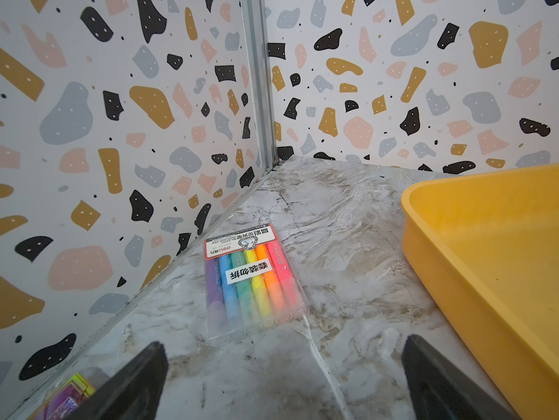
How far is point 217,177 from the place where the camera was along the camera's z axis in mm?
436

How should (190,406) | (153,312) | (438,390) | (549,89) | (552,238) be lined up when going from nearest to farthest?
(438,390) < (190,406) < (153,312) < (552,238) < (549,89)

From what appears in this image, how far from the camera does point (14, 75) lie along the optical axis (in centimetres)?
20.1

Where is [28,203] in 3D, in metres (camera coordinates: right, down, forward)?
(-0.230, -0.006, 0.217)

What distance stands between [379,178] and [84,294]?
45.5cm

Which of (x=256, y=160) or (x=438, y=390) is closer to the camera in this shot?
(x=438, y=390)

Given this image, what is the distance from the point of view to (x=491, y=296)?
0.500ft

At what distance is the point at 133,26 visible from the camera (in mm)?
277

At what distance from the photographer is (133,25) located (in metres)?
0.277

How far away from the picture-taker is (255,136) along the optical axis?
51.9cm

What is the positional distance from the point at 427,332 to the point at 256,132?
17.56 inches

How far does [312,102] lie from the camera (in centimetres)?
47.5

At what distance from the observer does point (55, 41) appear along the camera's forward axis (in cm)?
22.0

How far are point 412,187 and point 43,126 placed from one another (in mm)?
367

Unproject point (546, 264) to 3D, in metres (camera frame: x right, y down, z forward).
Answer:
(0.284, 0.053, 0.247)

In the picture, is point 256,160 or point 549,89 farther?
point 256,160

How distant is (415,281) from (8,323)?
39.3cm
